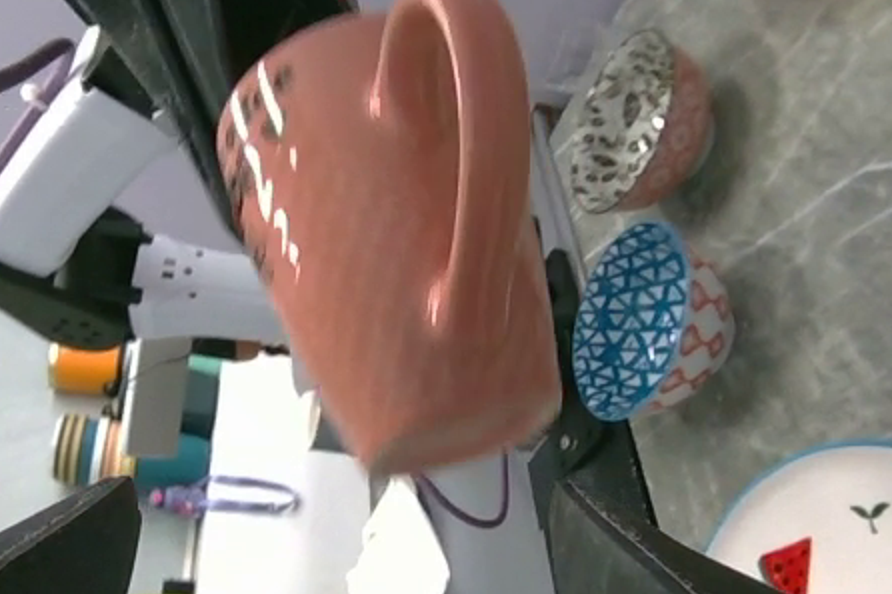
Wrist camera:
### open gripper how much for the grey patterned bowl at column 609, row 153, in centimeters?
11.4 centimeters.

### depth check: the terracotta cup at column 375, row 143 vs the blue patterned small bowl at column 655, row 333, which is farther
The blue patterned small bowl.

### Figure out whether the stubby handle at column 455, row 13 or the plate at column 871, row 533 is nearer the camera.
The stubby handle.

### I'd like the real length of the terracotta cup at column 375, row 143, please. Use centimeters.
9.7 centimeters.

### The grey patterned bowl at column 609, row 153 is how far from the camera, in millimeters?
559 millimeters.

